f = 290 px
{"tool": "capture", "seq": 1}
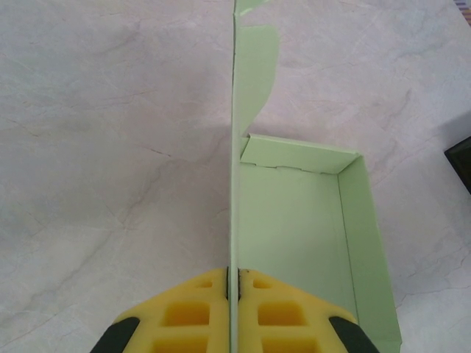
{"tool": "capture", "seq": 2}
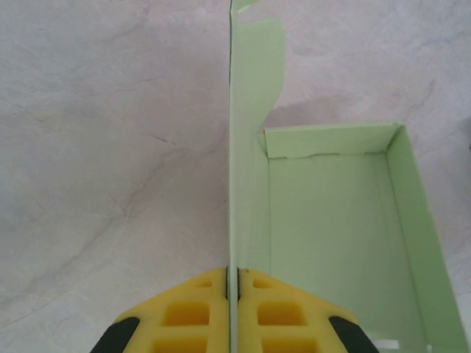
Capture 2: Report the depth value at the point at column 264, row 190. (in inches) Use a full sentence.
The point at column 264, row 190 lies at roughly 10.0 inches from the camera.
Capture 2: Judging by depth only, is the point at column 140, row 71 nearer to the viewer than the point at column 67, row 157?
No.
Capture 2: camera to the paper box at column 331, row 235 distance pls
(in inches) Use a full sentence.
The image puts the paper box at column 331, row 235 at a depth of 9.7 inches.
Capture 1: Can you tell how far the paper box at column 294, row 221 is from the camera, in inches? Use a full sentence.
The paper box at column 294, row 221 lies at roughly 10.4 inches from the camera.
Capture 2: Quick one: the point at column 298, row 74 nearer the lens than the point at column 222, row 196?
No.
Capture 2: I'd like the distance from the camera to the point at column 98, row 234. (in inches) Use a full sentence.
The camera sees the point at column 98, row 234 at a depth of 8.2 inches.
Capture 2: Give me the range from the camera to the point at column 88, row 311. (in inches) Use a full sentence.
From the lens, the point at column 88, row 311 is about 7.5 inches away.
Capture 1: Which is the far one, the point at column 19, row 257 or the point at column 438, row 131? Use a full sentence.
Checking the point at column 19, row 257 against the point at column 438, row 131, the farther from the camera turns out to be the point at column 438, row 131.
